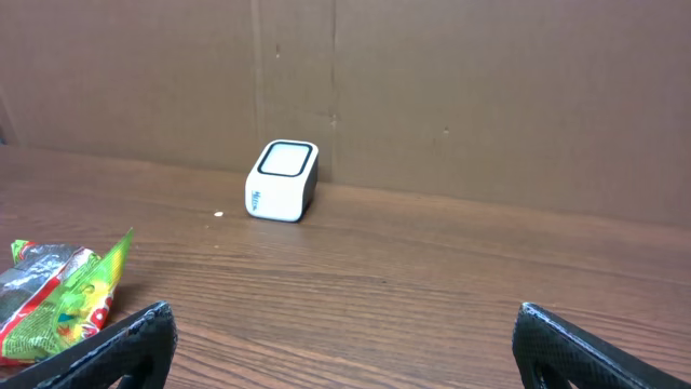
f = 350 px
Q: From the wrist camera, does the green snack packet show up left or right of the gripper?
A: Left.
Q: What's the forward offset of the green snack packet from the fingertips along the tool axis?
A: 17.7 centimetres.
